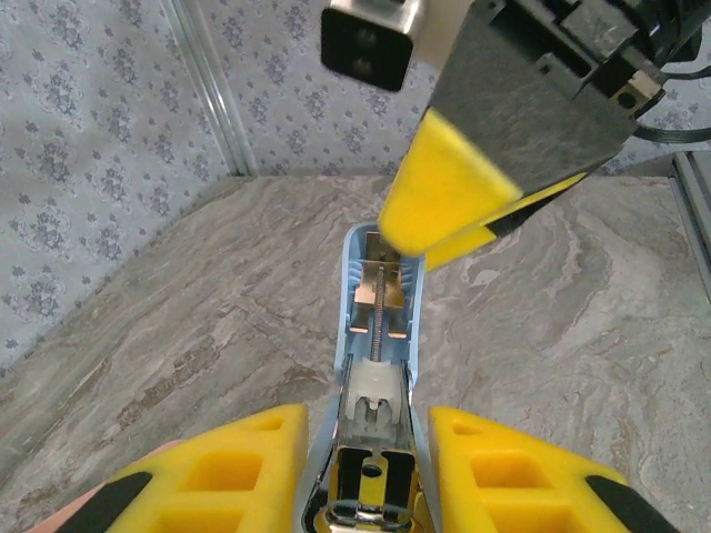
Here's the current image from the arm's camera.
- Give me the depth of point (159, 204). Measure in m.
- 0.707 m
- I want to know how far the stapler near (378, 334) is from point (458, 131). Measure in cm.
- 6.0 cm
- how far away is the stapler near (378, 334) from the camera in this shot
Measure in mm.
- 123 mm
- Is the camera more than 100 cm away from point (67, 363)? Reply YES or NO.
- NO
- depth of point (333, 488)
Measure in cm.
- 8.3 cm
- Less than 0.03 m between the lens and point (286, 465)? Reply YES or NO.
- NO
